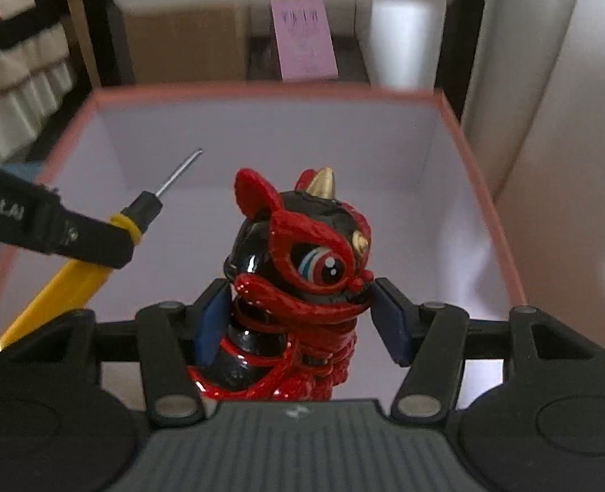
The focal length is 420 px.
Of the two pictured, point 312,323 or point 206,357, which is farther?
point 312,323

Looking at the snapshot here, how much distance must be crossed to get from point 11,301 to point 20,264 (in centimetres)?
2.5

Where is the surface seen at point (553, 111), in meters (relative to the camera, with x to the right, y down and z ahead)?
(0.178, -0.089, 0.242)

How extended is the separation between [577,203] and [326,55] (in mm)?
965

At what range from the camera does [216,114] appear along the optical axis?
0.328 m

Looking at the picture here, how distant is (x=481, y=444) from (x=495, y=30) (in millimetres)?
345

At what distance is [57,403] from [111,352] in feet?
0.105

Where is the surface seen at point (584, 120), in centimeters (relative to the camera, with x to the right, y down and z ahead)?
(18.2, -7.4, 21.3)

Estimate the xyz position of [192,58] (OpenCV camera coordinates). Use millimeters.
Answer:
(-265, -439, 887)

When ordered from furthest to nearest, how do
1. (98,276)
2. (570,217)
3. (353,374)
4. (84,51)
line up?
1. (84,51)
2. (353,374)
3. (570,217)
4. (98,276)

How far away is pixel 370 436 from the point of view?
0.177ft

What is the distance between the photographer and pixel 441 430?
5.7 cm

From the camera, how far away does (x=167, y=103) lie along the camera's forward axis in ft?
1.037

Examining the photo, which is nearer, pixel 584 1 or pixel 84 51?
pixel 584 1

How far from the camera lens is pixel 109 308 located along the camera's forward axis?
0.317 metres

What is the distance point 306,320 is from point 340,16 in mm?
1314

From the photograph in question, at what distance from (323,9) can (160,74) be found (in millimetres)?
510

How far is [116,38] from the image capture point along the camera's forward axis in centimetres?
29.1

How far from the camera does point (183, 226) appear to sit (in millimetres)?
369

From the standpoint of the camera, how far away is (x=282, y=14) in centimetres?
104.8

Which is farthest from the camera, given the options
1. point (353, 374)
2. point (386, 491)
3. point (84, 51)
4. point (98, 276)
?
point (84, 51)

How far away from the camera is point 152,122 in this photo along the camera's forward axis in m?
0.330

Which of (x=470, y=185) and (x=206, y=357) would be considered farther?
(x=470, y=185)
